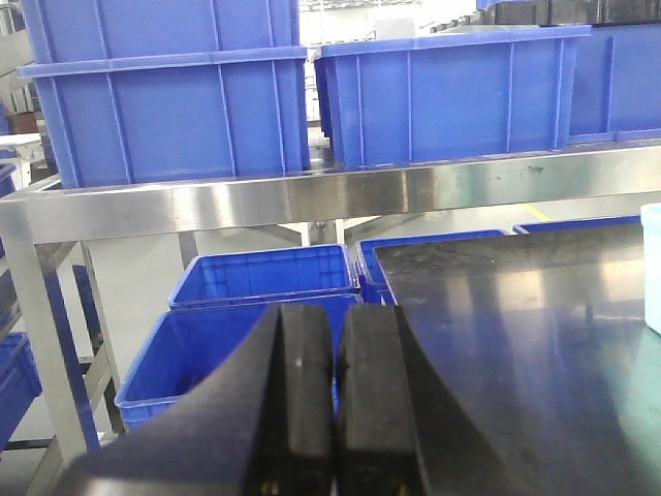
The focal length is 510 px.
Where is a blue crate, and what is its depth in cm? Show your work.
Location: (219, 114)
Edge pixels: (49, 125), (303, 110)
Size in pixels = √((303 − 49)² + (125 − 110)²) = 254 px
Physical size ≈ 32.2 cm
Distance = focal length × physical size / size in pixels = 510 × 32.2 / 254 = 64.7 cm
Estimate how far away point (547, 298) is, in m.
0.49
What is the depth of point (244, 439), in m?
0.07
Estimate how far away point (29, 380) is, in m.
1.29
